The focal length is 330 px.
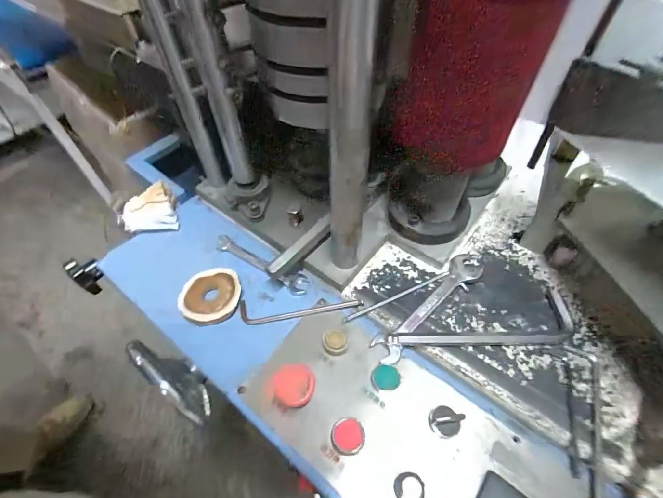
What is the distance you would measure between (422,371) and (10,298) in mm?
1900

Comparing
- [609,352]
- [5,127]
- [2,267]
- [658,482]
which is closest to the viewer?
[658,482]

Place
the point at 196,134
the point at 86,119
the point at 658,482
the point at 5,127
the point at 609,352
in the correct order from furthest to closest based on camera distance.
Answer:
1. the point at 5,127
2. the point at 86,119
3. the point at 196,134
4. the point at 609,352
5. the point at 658,482

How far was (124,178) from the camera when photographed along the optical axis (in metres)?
1.254

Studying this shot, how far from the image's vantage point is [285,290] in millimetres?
402

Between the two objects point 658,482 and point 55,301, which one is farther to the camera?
point 55,301

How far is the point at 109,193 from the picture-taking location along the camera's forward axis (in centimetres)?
133.2

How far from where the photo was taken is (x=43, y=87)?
103.3cm

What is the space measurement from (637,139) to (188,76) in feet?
1.388

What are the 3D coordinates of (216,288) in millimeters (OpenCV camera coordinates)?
(-140, 48, 398)

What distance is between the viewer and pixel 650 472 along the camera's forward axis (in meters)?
0.284

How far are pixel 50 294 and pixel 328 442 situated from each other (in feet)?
5.887

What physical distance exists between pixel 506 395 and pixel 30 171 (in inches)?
94.02

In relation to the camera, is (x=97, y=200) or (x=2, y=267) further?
(x=97, y=200)

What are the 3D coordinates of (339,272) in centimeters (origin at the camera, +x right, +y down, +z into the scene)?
(1.0, 2.8, 39.6)

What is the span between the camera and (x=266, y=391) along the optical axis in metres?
0.329

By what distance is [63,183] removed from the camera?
181.5 cm

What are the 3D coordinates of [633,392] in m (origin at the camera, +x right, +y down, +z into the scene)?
(0.298, 0.141, 0.325)

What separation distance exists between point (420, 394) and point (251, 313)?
0.206 metres

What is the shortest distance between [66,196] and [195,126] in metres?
1.890

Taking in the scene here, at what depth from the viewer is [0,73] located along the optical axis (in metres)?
1.091

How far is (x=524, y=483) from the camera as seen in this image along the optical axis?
0.284 meters

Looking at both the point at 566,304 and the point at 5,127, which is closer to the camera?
the point at 566,304
